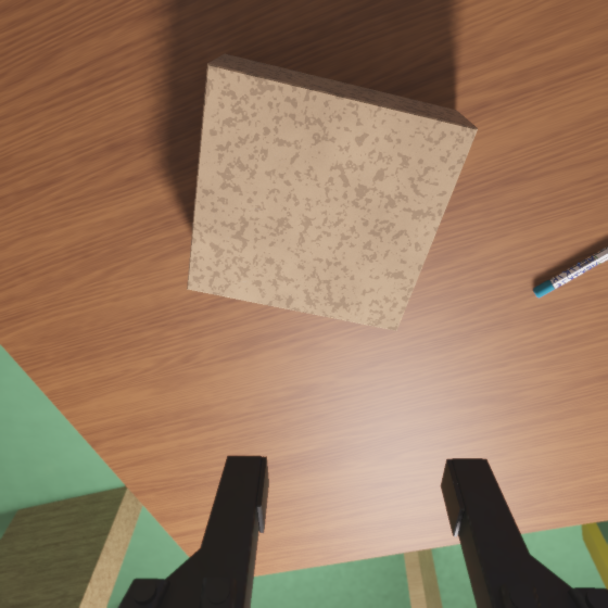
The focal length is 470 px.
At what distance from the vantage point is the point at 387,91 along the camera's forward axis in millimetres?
296

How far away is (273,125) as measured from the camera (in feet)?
0.85

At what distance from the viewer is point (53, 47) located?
29.0 centimetres

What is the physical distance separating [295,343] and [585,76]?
0.904 feet

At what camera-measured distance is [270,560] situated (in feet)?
1.96

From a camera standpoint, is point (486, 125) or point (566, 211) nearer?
point (486, 125)

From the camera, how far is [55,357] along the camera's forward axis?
42.6 centimetres

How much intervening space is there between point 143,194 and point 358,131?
0.544ft

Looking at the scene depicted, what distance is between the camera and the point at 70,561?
155.4 cm

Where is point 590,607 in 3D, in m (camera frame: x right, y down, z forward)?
(0.056, 0.059, 0.092)

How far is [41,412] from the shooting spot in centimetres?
155.9

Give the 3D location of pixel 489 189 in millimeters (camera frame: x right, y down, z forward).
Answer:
(128, -79, 328)

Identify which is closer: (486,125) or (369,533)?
(486,125)

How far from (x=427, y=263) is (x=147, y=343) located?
0.808 feet

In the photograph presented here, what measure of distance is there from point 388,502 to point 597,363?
0.26 m

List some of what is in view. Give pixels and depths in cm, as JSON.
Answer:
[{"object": "box", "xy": [318, 191], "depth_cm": 28.0}]

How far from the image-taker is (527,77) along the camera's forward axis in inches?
11.38

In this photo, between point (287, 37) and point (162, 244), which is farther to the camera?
point (162, 244)
